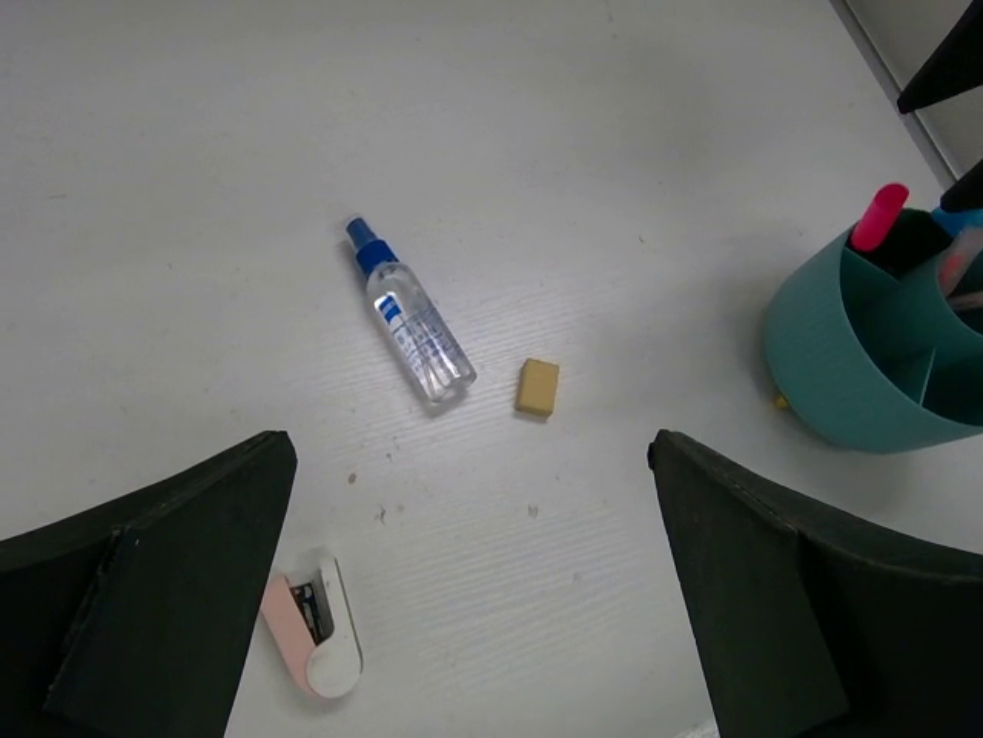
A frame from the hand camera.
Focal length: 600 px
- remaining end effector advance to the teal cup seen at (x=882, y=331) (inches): 6.8
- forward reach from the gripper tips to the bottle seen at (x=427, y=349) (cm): 15.4
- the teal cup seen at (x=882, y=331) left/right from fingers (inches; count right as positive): 9.7
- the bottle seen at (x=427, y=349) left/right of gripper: left
